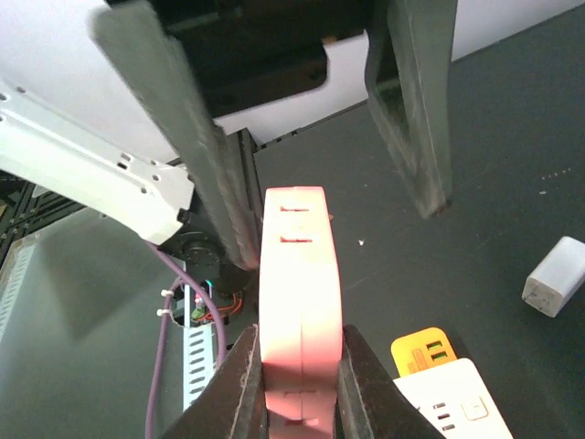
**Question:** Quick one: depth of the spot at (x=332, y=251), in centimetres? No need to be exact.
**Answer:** 8 cm.

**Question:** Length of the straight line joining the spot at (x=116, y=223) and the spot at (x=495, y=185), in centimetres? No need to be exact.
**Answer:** 59 cm.

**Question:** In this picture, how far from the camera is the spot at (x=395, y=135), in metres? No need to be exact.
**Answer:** 0.13 m.

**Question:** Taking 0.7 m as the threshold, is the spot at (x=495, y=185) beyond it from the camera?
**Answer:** No.

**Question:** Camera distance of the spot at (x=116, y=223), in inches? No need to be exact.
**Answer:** 25 in.

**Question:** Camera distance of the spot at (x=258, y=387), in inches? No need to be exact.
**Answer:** 3 in.

